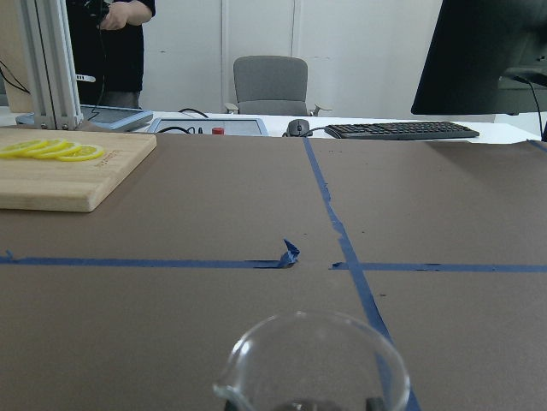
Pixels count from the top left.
### what is distance of pixel (299,157) to the camera
I'd say 574 mm.

### Camera-to-pixel (208,370) range?
The depth is 216 mm.

### How far away from the viewer does pixel (151,391) sit?
About 202 mm from the camera.

### Figure out the depth difference between pixel (519,93) and the closer pixel (461,269)
The gap is 474 mm.

### Depth reading at pixel (381,187)?
Close to 480 mm.

### Give the depth of pixel (382,173) relative to the camera.
It's 530 mm away.

